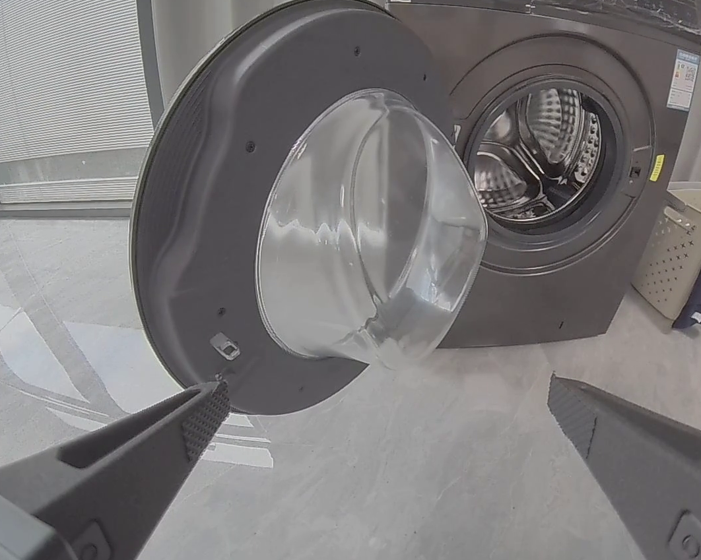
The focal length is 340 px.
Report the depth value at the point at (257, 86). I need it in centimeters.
about 19.9 cm
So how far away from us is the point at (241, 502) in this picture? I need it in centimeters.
about 56.6 cm
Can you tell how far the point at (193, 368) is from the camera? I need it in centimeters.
about 25.8 cm
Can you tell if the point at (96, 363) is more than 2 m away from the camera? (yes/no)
no
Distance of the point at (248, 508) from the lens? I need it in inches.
about 22.0 in
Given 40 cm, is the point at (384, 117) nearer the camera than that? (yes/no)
yes
